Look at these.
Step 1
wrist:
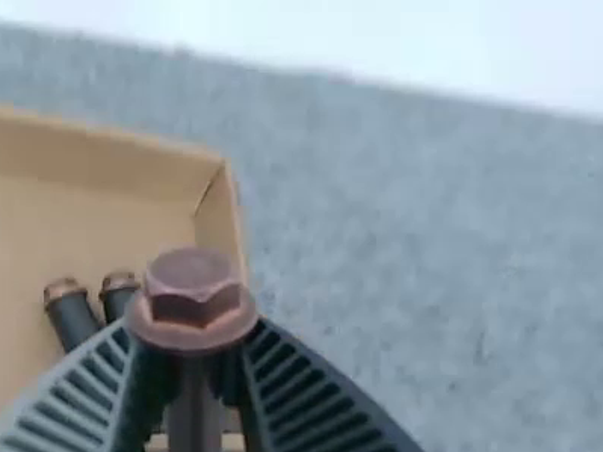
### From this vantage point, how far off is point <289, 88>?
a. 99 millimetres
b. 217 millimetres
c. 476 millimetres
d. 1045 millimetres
c. 476 millimetres

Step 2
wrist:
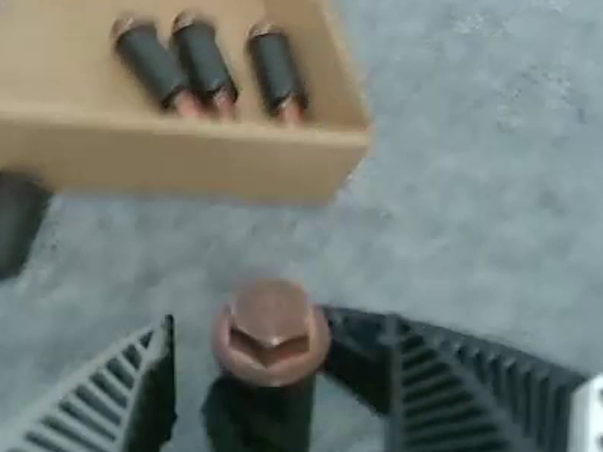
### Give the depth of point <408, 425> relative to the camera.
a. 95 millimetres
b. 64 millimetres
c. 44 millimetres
a. 95 millimetres

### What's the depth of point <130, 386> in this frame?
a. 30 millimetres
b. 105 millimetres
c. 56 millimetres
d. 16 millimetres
b. 105 millimetres

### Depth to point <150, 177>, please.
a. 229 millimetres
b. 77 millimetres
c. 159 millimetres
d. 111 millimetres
a. 229 millimetres

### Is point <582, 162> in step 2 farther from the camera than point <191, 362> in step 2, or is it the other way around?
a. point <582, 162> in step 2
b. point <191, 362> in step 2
a. point <582, 162> in step 2

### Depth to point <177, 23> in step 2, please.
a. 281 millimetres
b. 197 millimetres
a. 281 millimetres

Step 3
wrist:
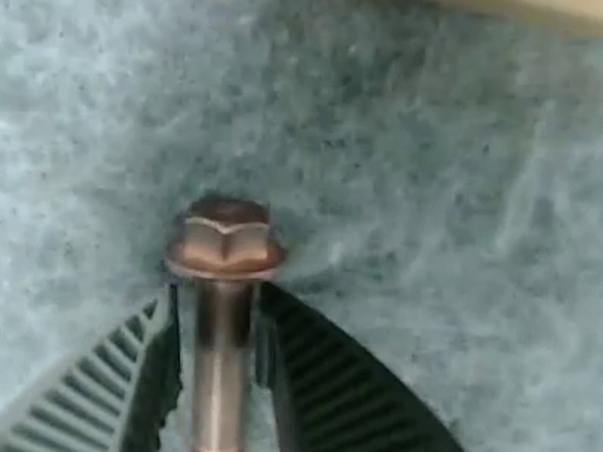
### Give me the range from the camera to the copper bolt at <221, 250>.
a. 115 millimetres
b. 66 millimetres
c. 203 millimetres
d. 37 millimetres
a. 115 millimetres

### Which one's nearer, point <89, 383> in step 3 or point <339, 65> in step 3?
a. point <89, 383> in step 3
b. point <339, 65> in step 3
a. point <89, 383> in step 3

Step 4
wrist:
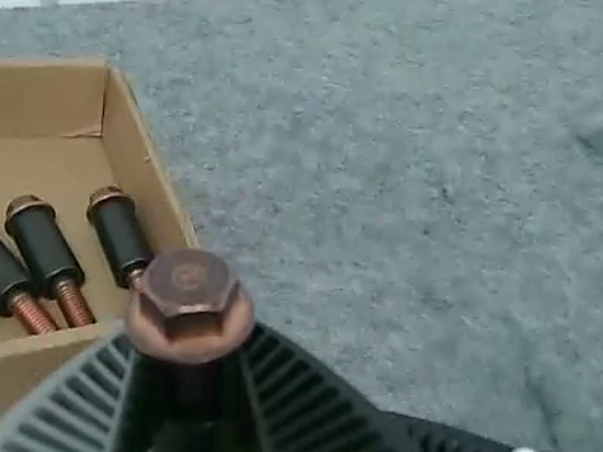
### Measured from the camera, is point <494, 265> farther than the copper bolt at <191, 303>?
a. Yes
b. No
a. Yes

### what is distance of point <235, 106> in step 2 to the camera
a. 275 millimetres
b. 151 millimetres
a. 275 millimetres

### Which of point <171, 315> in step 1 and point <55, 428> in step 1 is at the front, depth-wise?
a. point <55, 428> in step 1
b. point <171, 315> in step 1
a. point <55, 428> in step 1

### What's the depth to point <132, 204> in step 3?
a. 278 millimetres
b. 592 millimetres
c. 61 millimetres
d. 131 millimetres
d. 131 millimetres

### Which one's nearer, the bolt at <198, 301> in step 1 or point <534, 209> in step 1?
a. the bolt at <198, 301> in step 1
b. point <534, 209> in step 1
a. the bolt at <198, 301> in step 1

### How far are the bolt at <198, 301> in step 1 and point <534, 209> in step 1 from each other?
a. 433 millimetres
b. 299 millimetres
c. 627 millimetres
a. 433 millimetres

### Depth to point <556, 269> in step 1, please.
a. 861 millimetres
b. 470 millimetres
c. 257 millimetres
b. 470 millimetres

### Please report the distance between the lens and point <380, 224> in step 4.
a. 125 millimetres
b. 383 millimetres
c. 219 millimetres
b. 383 millimetres

